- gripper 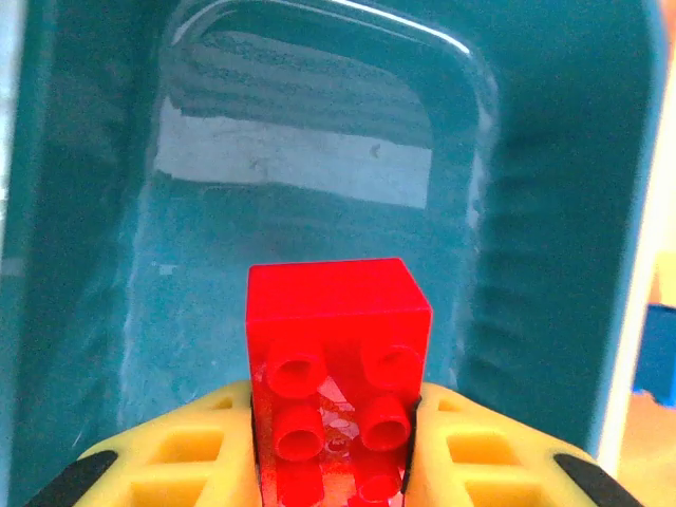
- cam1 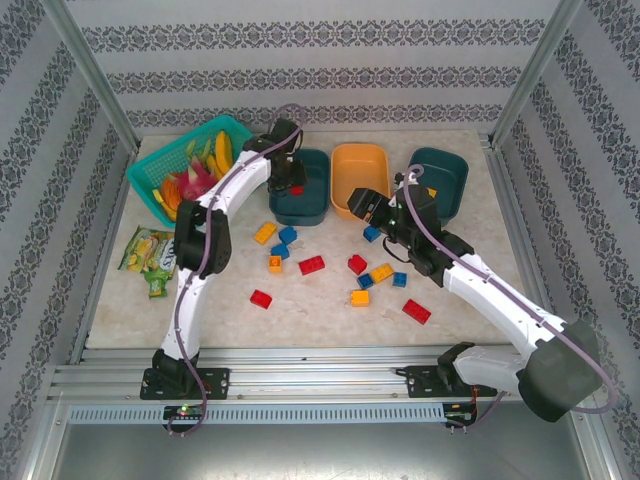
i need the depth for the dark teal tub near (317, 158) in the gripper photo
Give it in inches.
About 6.4 in.
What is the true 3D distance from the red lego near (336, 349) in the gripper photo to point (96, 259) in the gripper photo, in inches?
About 3.3 in.
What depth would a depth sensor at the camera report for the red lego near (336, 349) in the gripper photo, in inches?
About 2.9 in.
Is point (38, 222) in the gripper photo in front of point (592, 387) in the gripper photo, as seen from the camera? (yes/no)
Yes.
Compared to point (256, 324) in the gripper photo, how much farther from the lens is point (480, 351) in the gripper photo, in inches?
About 4.1 in.
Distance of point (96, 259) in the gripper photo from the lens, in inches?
About 4.7 in.
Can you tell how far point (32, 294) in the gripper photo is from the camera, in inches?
About 3.5 in.
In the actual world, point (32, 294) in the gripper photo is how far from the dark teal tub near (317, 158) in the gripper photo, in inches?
About 4.2 in.
